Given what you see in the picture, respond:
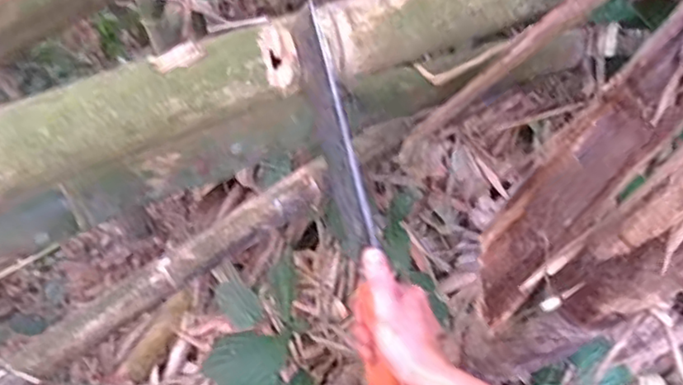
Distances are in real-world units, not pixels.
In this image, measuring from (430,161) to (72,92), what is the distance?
1133 mm

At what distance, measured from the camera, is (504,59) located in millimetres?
644

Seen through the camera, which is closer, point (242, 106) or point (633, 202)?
point (633, 202)

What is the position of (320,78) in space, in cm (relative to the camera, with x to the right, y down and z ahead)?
(-1.9, -10.3, 57.4)

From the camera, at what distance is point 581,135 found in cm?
67.9

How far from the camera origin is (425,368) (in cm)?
54.0

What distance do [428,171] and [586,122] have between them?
896mm

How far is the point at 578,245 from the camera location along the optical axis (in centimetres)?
59.8

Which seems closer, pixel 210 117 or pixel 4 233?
pixel 210 117

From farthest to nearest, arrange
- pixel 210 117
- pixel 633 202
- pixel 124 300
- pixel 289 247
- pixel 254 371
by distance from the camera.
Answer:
pixel 289 247 > pixel 124 300 > pixel 254 371 > pixel 210 117 > pixel 633 202

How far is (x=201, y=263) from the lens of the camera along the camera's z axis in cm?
106.0

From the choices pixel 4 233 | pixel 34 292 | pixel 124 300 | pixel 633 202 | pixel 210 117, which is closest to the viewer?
pixel 633 202

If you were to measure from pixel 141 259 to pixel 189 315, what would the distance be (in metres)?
0.330

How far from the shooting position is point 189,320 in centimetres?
166.4

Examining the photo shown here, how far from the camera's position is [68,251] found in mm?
2041

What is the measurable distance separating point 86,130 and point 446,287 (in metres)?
1.050

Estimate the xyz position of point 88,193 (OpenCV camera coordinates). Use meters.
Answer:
(-0.275, 0.002, 0.684)

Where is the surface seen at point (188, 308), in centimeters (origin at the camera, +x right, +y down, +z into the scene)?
(-41.0, 31.1, 166.4)

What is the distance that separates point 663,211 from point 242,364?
570mm

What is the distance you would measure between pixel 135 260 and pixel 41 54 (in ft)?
2.831

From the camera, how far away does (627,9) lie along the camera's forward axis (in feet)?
2.395

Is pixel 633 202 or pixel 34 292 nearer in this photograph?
pixel 633 202

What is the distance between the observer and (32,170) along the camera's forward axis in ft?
1.775
